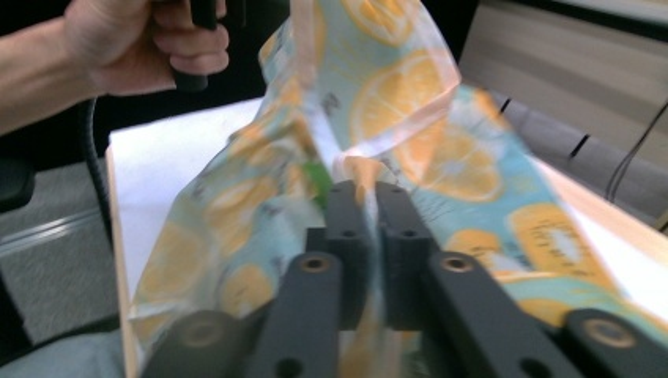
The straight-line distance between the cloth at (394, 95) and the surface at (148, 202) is thirty-seven centimetres.
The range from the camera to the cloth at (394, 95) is seventeen centimetres.
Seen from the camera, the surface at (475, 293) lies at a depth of six centimetres.
